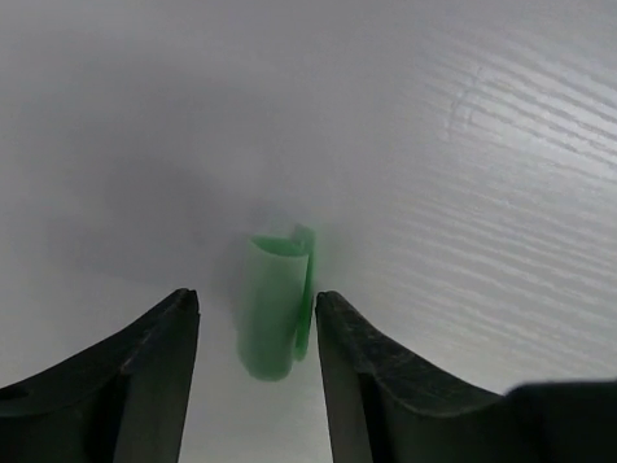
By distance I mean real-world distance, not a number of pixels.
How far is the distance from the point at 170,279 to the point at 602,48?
0.440 ft

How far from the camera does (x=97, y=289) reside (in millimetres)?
158

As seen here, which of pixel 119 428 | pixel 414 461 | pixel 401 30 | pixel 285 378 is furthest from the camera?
pixel 285 378

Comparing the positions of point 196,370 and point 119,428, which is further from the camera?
point 196,370

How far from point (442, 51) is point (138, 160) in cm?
9.1

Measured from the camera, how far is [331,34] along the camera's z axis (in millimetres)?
139

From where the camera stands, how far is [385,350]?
96 millimetres

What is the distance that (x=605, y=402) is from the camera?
0.112ft

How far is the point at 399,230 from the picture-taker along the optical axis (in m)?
0.147

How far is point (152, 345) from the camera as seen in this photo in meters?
0.097

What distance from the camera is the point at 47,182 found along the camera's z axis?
153mm

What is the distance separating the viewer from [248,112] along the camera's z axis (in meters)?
0.144

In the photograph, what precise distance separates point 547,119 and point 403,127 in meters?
0.037

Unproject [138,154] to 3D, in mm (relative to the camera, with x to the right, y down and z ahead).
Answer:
(-51, -23, 149)

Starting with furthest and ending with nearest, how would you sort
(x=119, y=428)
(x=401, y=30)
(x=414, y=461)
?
(x=401, y=30) → (x=119, y=428) → (x=414, y=461)

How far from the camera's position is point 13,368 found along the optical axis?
0.166m

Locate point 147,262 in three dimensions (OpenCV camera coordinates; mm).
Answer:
(-50, 10, 155)

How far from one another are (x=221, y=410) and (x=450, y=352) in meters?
0.075

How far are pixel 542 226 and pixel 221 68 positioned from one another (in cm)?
9.9

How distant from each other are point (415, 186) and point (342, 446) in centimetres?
7.7

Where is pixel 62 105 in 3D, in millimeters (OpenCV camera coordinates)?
(-74, -38, 148)

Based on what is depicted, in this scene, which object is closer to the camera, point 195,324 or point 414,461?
point 414,461

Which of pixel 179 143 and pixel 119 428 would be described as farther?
pixel 179 143
